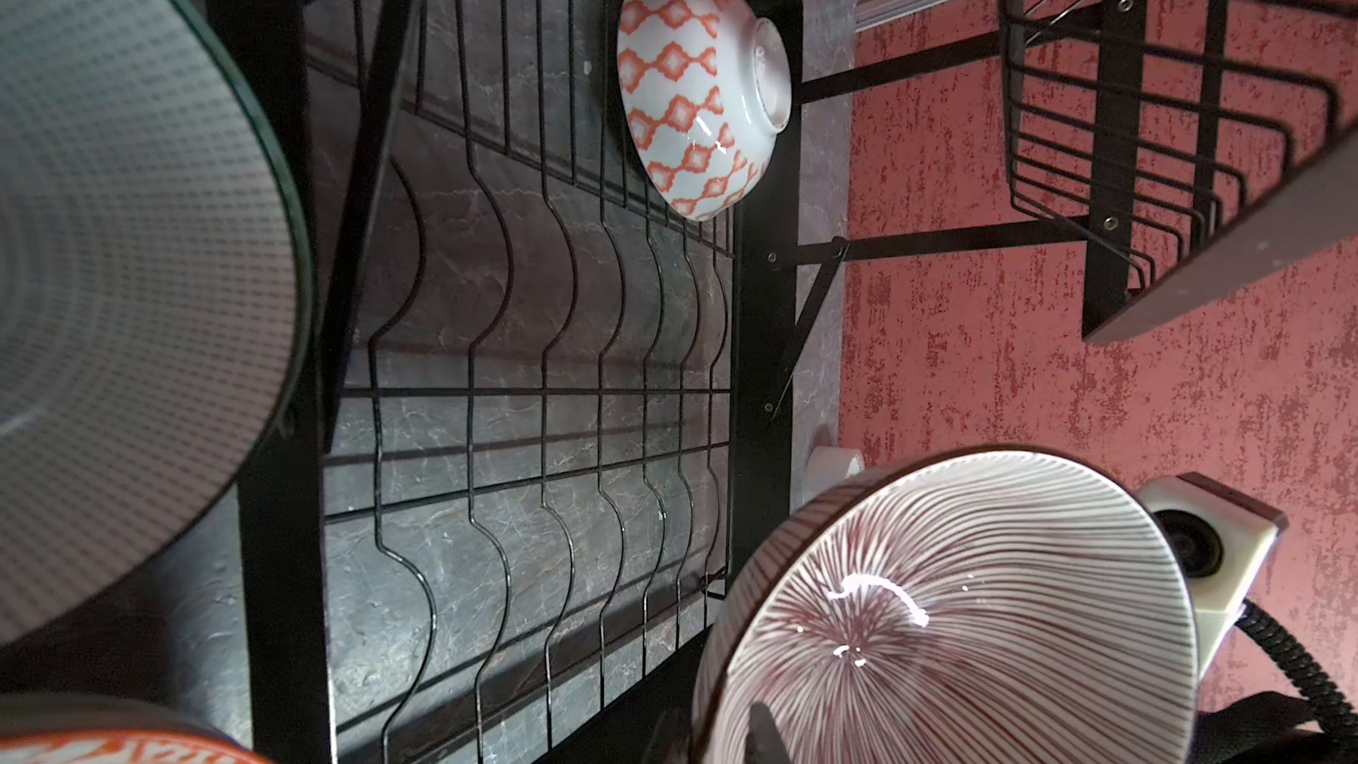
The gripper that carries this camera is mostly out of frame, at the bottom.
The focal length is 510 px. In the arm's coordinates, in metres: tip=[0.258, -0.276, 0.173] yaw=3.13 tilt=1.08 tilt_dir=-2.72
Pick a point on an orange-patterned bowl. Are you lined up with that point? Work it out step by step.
Orange-patterned bowl: at (697, 105)
Where the gripper would land, going straight down: (308, 581)
Offset right in the image: about 0.146 m
Offset up in the image: about 0.193 m
Image right, in the arm's axes = (cos(yaw), sin(yaw)) = (cos(3.13), sin(3.13)) = (-1.000, 0.012)
Image up, in the arm's axes = (-sin(yaw), cos(yaw)) = (-0.012, -1.000)
Move = offset right * image right + offset up * image up = 0.146 * (-1.000, 0.012) + 0.193 * (-0.012, -1.000) = (-0.148, -0.191) m
Target = tip + move = (0.258, -0.276) + (-0.148, -0.191) = (0.110, -0.467) m
Length of the move = sqrt((-0.148)^2 + (-0.191)^2) = 0.242 m
Lined up (within 0.02 m)? 0.242 >= 0.02, so no
